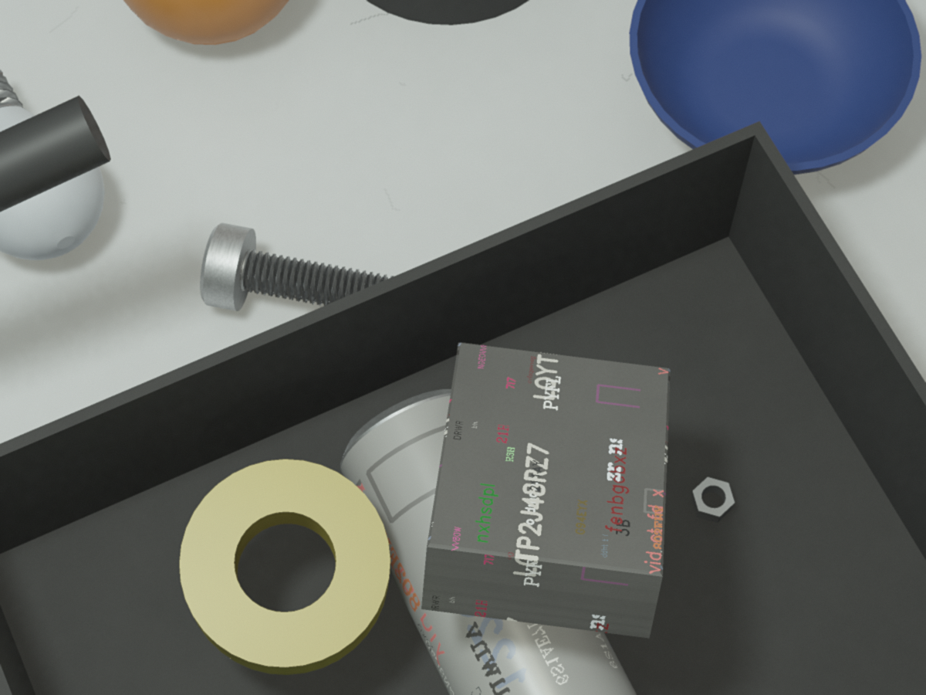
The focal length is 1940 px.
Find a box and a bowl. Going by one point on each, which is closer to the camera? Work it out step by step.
Box: pixel (551, 492), depth ≈ 57.2 cm
Bowl: pixel (778, 71), depth ≈ 74.9 cm
Compare the depths: 57.2 < 74.9
Answer: box
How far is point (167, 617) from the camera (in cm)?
65.8
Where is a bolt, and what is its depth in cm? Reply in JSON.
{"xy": [269, 273], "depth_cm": 69.2}
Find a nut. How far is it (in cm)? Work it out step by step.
Location: (714, 488)
Edge pixels: (691, 494), (732, 505)
Apparent size = sqrt((732 - 691)^2 + (505 - 494)^2) = 42 px
True size ≈ 1.4 cm
Distance = focal length * true size / apparent size = 1940 * 1.4 / 42 = 64.7 cm
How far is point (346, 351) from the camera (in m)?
0.65
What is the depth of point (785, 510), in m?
0.67
